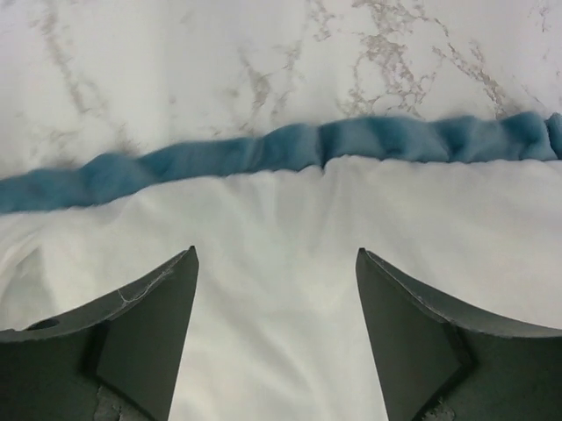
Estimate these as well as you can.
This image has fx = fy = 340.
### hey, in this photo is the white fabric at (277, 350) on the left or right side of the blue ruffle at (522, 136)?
left

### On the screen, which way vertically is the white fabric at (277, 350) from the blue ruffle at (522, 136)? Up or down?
down

